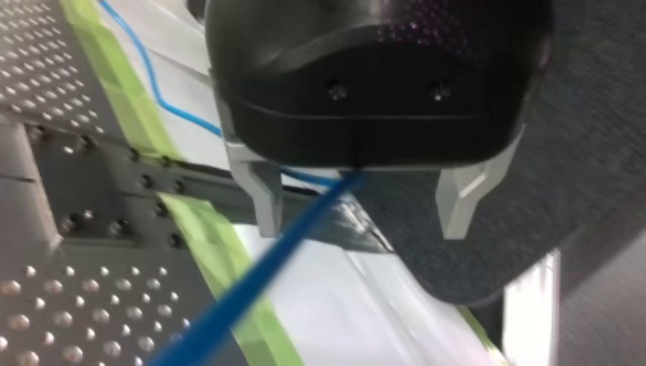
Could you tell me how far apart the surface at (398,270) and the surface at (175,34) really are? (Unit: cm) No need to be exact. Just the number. 48
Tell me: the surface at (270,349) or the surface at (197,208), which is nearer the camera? surface at (270,349)
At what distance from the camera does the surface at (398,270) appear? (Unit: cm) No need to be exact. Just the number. 61
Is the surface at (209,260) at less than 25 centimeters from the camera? No
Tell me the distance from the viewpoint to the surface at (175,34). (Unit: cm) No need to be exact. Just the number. 70
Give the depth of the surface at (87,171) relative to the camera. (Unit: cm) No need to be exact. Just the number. 32
